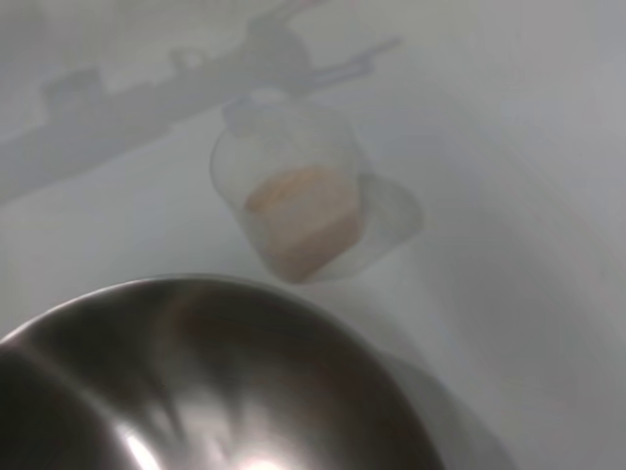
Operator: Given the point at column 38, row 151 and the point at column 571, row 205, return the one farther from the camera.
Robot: the point at column 38, row 151
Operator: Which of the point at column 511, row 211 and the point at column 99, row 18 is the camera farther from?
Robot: the point at column 99, row 18
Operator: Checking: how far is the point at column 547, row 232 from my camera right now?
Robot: around 33.7 cm
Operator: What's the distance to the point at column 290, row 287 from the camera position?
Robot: around 34.0 cm
